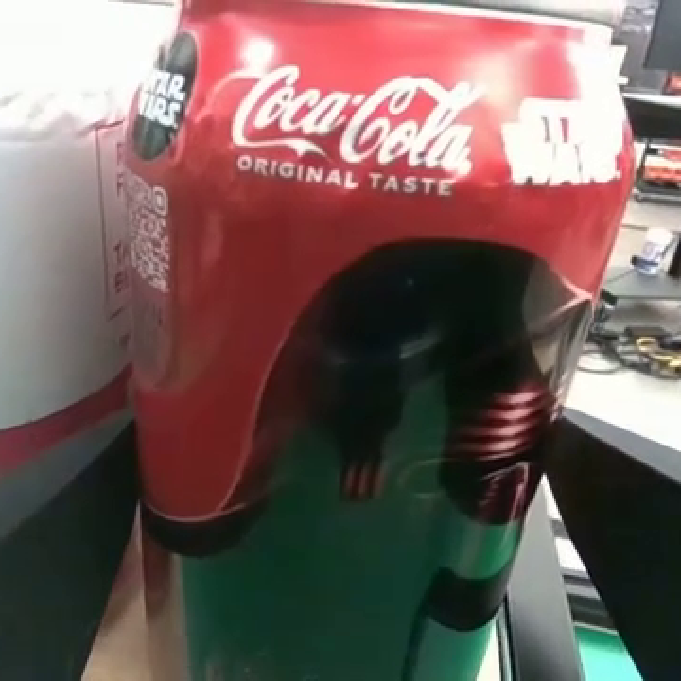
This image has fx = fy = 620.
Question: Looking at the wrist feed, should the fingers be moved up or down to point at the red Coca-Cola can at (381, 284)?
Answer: Up

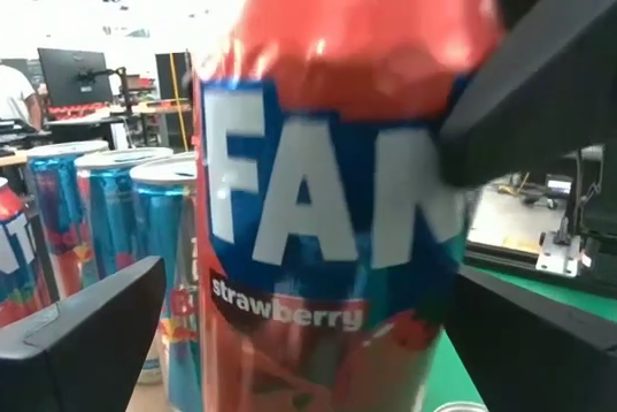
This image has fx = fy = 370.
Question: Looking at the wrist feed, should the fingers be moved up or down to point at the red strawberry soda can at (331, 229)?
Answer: Up

